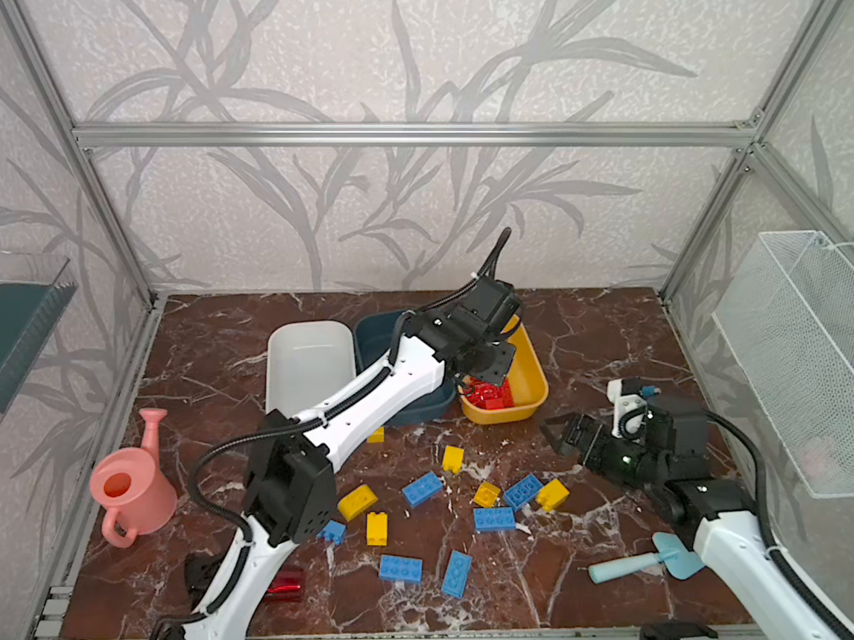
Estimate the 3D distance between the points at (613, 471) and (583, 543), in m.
0.219
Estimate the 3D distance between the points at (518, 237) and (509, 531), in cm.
60.5
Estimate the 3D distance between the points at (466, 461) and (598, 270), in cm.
57.2
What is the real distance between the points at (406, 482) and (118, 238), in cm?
74.8
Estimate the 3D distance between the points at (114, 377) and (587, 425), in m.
0.934
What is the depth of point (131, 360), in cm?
117.6
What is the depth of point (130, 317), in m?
1.216
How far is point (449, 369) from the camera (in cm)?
64.5
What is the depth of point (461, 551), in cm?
86.9
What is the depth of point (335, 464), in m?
0.555
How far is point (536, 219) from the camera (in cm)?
113.4
